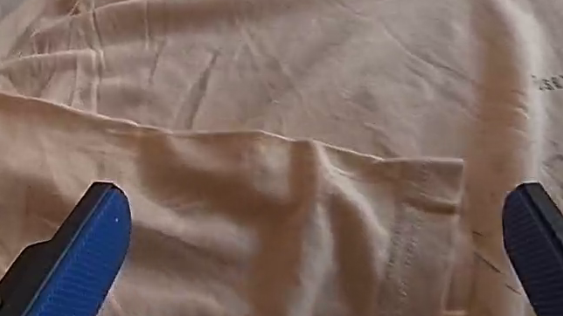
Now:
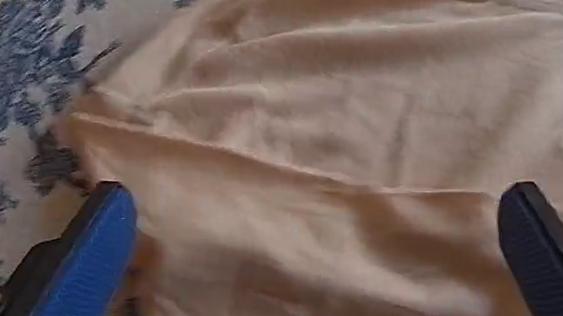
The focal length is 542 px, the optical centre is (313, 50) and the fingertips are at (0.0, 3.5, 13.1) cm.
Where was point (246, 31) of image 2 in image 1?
[84, 5]
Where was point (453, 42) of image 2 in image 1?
[272, 2]
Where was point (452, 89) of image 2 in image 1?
[261, 44]
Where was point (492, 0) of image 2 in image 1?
out of view
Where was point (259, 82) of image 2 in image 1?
[86, 47]
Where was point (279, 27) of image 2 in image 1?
out of view
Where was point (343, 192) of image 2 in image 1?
[134, 135]
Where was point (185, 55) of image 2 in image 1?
[31, 29]
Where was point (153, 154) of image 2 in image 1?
out of view
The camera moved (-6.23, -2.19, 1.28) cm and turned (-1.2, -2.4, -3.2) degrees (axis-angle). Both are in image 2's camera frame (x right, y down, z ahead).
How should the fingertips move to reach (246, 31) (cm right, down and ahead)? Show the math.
In image 1: (84, 5)
Lens distortion: too large to triangulate
Depth ≈ 21.1 cm
Right of the camera = (x − centre x) × depth / focal length = (246 − 313) × 21.1 / 542 = -2.6 cm
Down from the camera = (y − centre y) × depth / focal length = (31 − 50) × 21.1 / 542 = -0.7 cm
Offset = (right, down, depth) − fingertips = (-2.6, -0.7, 21.1) − (0.0, 3.5, 13.1) = (-2.6, -4.2, 8.0) cm
Between the fingers? no
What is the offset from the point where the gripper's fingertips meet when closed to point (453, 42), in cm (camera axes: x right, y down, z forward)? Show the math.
In image 1: (272, 2)
Lens distortion: small
Corrected for the turn = (272, 2) rotated by (1.2, 2.4, 3.2) degrees = (298, -11)
Disparity in x = 298 − 453 = -155 px
Pixels from centre = 298 − 313 = -15 px
Depth = (focal length × move right − pixels from centre × move ahead) / disparity = (542 × (-6.23) − (-15) × 1.28) / (-155) = (-3376.66 − (-19.2)) / (-155) = -3357.46 / (-155) = 21.7 cm
Right of the camera = (x − centre x) × depth / focal length = (453 − 313) × 21.7 / 542 = 5.6 cm
Down from the camera = (y − centre y) × depth / focal length = (42 − 50) × 21.7 / 542 = -0.3 cm
Offset = (right, down, depth) − fingertips = (5.6, -0.3, 21.7) − (0.0, 3.5, 13.1) = (5.6, -3.8, 8.6) cm
Between the fingers? no
